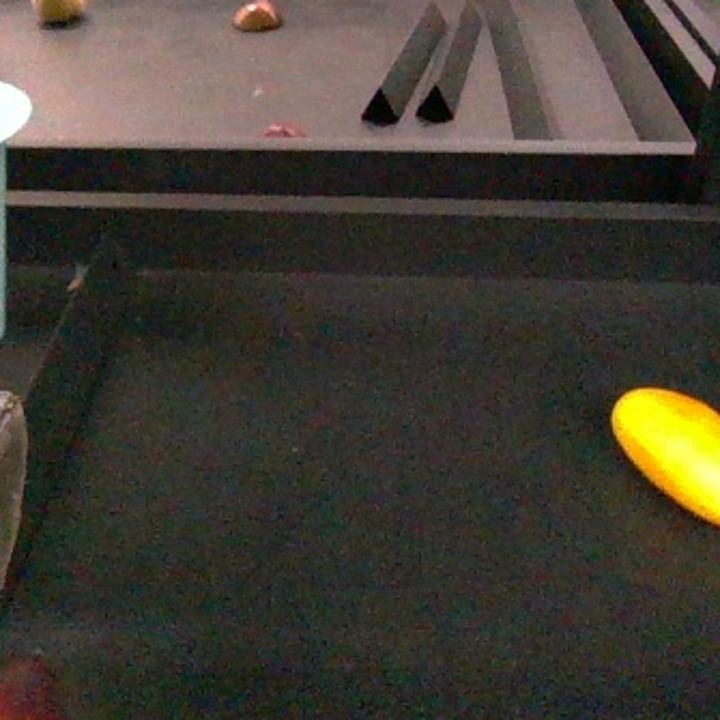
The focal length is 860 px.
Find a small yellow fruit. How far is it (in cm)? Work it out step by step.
Pixel: (671, 433)
Edge pixels: (661, 488), (715, 413)
Span in pixels = √((715 − 661)² + (488 − 413)²) = 92 px
True span ≈ 6.5 cm
Distance = focal length × true span ÷ span in pixels = 860 × 6.5 ÷ 92 = 60.8 cm
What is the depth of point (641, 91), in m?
1.07
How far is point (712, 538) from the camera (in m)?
0.55
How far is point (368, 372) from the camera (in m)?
0.69
